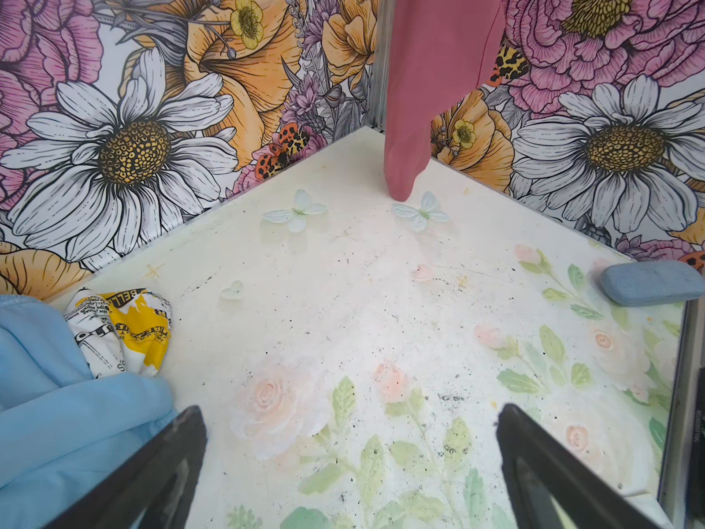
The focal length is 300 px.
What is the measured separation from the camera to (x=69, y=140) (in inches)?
14.73

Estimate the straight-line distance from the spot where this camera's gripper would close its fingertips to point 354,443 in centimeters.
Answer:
28.1

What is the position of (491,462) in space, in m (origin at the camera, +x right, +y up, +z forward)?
(0.154, -0.205, 0.335)

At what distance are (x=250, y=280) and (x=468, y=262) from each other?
35.9 cm

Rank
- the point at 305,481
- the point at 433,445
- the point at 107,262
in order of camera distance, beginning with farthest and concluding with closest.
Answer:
the point at 107,262 → the point at 433,445 → the point at 305,481

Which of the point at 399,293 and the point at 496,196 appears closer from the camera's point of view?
the point at 399,293

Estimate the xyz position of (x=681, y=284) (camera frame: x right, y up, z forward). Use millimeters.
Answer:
(514, -29, 462)

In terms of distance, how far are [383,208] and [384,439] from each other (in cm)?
37.2

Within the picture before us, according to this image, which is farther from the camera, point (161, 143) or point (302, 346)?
point (161, 143)

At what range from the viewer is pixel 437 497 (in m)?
0.314

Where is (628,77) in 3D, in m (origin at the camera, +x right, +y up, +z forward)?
(0.438, 0.277, 0.458)

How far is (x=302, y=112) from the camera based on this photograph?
626 mm

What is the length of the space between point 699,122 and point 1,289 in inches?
40.22

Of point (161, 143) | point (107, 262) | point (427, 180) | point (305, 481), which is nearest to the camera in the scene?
point (305, 481)

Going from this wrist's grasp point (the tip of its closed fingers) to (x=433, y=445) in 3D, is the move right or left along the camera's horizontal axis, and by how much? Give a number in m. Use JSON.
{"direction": "right", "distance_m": 0.092}

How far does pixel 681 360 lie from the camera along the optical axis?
1.369 ft

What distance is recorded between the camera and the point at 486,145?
0.665 m

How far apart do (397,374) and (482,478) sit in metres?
0.133

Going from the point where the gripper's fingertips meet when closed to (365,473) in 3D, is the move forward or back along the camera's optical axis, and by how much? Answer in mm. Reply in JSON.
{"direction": "forward", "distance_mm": 228}

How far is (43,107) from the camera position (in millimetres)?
342

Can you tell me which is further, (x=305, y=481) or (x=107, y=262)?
(x=107, y=262)

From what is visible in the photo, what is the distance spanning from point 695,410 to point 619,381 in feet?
0.271

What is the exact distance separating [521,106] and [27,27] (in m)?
0.733

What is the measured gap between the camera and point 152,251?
1.602 feet

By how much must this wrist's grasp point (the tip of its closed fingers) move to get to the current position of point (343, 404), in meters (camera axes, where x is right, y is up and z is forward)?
(-0.011, -0.110, 0.268)

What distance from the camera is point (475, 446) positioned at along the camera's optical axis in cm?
34.4

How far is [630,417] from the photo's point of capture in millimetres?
370
